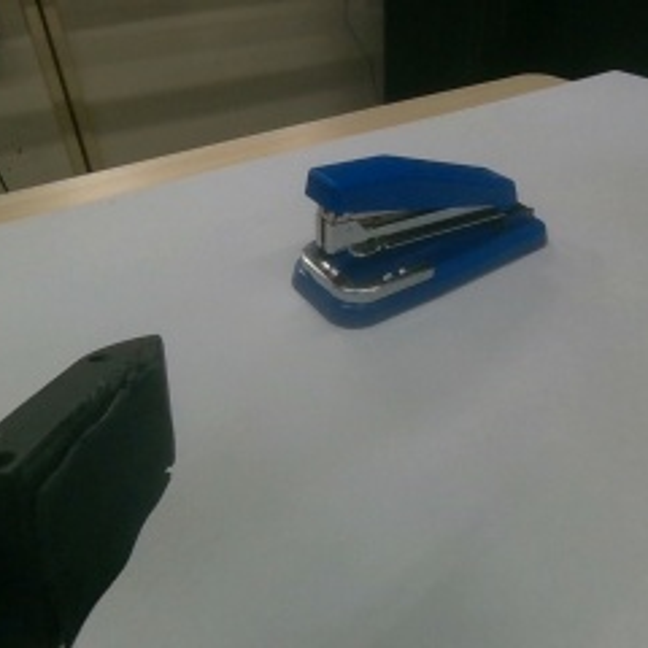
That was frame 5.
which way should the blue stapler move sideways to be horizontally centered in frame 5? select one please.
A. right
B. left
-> B
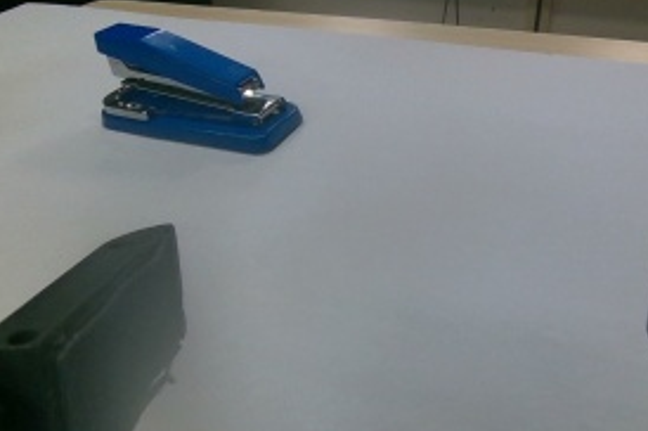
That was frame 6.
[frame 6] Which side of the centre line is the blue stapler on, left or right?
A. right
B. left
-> B
